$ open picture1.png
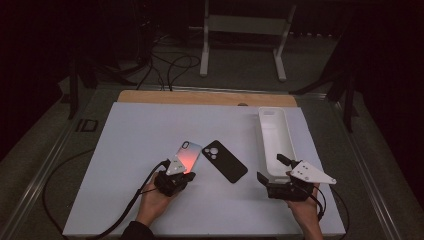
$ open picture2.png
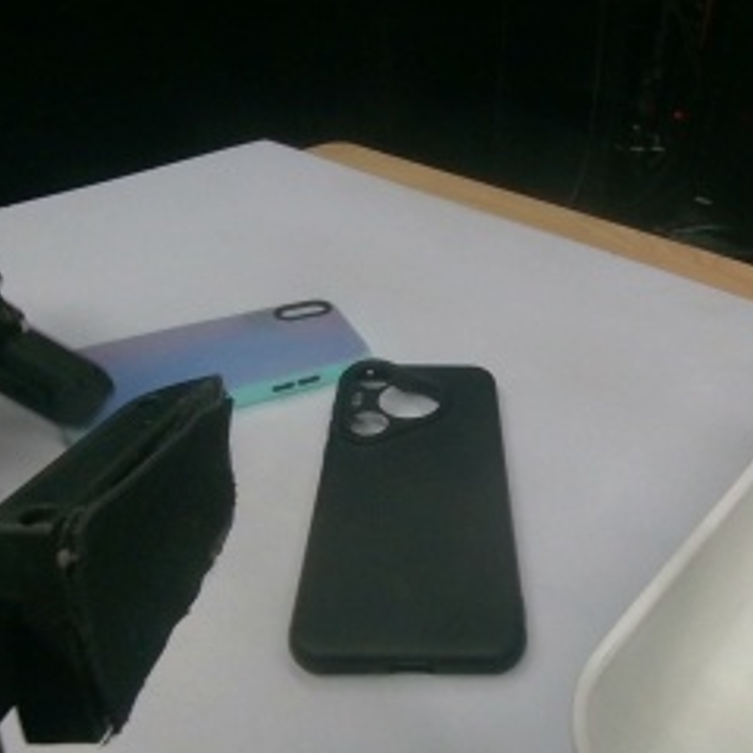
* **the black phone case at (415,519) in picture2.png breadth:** 74 mm.
